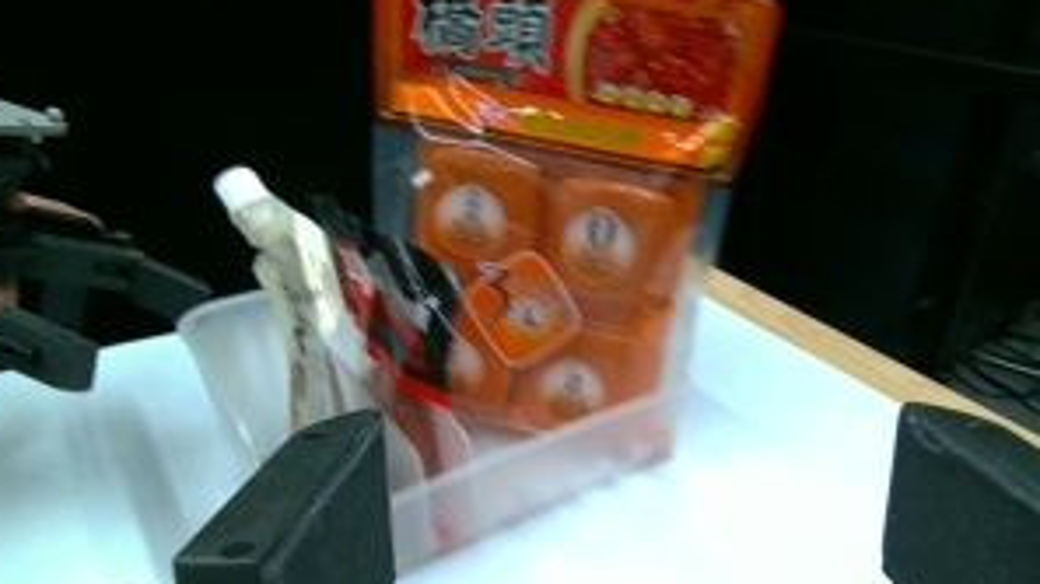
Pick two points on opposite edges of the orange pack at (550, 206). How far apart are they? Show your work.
Physical span ~ 18.1 cm
Edges: (376, 206), (723, 206)
Apparent span = 723 - 376 = 347 px
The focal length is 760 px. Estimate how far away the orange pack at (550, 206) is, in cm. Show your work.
Depth = focal length * physical span / apparent span = 760 * 18.1 / 347 = 39.6 cm
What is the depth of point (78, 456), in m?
0.421
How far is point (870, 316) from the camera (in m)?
1.755
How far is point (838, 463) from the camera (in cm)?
42.8
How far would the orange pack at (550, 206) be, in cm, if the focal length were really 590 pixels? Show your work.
Depth = focal length * physical span / apparent span = 590 * 18.1 / 347 = 30.8 cm
